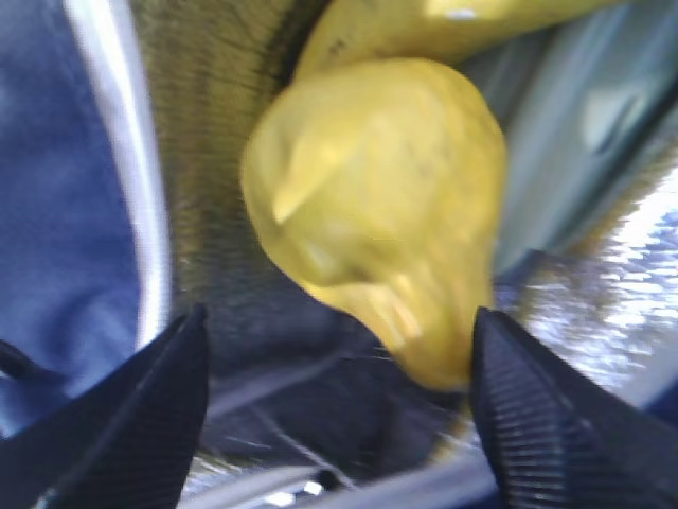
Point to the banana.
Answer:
(445, 25)

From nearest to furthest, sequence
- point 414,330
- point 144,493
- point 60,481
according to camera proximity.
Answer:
point 60,481 → point 144,493 → point 414,330

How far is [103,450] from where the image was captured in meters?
0.070

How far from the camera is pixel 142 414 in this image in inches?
3.31

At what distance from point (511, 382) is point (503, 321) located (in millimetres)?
15

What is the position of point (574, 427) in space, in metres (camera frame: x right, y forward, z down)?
(0.033, 0.075, 0.027)

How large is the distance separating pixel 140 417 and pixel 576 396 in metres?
0.069

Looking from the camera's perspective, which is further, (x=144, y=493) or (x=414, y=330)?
(x=414, y=330)

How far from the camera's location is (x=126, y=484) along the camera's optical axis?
7.8 cm

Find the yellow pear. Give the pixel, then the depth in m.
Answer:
(381,203), 0.110 m

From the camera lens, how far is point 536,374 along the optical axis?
0.290 ft

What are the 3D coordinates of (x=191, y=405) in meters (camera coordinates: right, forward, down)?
(-0.031, 0.108, 0.035)

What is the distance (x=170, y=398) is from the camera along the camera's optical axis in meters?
0.096

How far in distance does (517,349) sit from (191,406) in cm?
6.6

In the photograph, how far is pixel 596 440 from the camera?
0.230ft

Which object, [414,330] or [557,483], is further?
[414,330]

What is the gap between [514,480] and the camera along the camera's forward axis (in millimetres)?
97

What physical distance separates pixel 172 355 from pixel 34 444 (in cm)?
2.9

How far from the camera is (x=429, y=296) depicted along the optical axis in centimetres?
11.6

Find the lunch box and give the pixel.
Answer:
[593,118]
